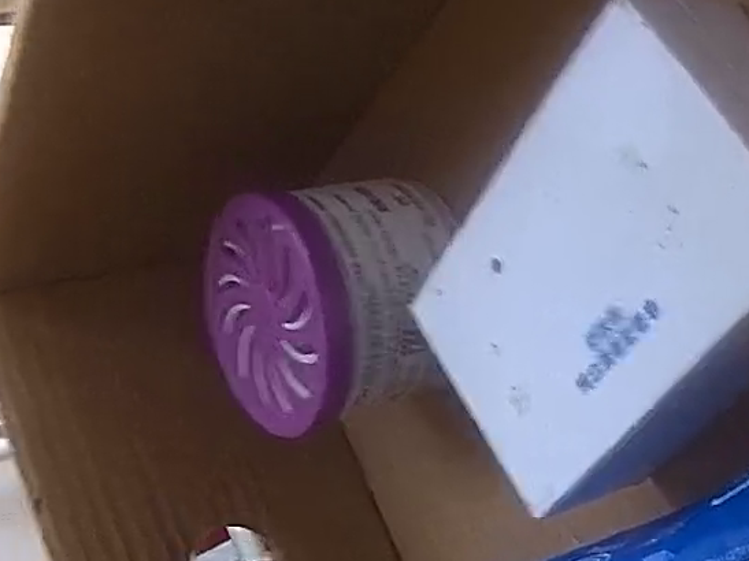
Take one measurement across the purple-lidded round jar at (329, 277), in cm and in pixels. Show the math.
True span ~ 5.4 cm
Edges: (321, 188), (343, 410)
Span in pixels = sqrt((343 - 321)**2 + (410 - 188)**2) = 223 px
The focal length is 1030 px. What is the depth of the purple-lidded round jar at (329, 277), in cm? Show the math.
Distance from the camera = focal length * true span / span in pixels = 1030 * 5.4 / 223 = 24.9 cm
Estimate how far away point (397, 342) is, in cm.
24.6
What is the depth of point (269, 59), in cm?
24.1
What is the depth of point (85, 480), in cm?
27.5
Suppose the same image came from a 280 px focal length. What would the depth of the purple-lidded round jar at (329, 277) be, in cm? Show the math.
Distance from the camera = focal length * true span / span in pixels = 280 * 5.4 / 223 = 6.8 cm
